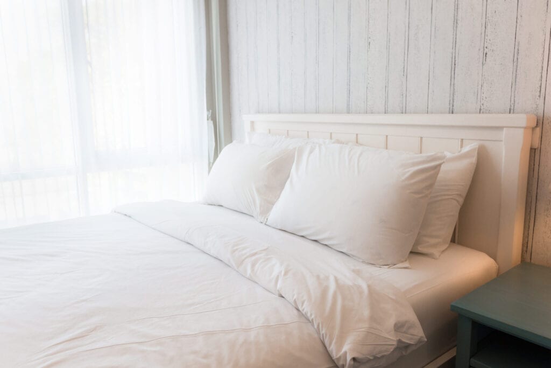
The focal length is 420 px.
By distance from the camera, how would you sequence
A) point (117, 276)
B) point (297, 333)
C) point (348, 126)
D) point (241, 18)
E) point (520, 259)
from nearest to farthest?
point (297, 333) → point (117, 276) → point (520, 259) → point (348, 126) → point (241, 18)

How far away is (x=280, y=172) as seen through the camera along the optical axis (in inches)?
81.1

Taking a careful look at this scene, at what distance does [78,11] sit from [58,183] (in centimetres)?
104

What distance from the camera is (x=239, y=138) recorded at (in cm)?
310

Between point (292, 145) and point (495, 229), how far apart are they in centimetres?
105

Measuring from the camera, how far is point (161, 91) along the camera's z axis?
2.93 metres

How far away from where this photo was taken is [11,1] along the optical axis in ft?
7.58

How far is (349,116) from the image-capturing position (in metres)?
2.06

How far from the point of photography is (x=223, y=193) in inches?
88.0

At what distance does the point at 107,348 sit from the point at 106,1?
2.35 meters

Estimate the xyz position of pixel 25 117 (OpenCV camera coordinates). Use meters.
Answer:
(-1.42, -0.38, 2.41)

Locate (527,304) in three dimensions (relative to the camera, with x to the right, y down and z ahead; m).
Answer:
(0.74, 0.35, 1.24)

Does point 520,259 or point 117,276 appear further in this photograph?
point 520,259

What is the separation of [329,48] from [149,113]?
1.34 metres

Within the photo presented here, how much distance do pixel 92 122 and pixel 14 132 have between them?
43 cm

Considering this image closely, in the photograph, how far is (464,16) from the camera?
164cm

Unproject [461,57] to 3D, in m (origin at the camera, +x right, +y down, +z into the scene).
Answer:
(0.74, -0.50, 1.67)

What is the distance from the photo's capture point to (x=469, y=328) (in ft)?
4.06

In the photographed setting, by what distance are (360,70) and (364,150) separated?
1.87ft

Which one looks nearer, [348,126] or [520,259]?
[520,259]

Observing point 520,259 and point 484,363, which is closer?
point 484,363

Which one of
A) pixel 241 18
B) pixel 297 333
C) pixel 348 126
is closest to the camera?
pixel 297 333

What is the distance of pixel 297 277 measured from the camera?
4.00ft
